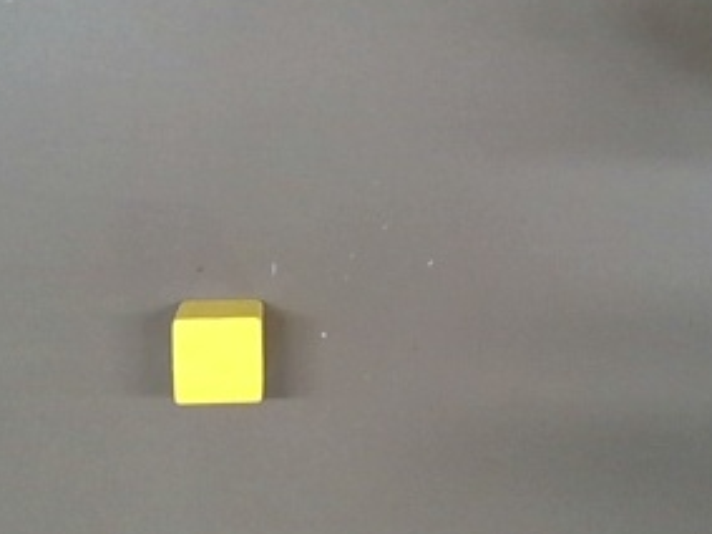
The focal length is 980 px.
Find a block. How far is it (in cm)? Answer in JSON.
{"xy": [215, 356], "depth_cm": 54.1}
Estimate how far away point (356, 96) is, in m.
0.576
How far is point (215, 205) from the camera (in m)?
0.585
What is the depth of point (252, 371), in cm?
54.2
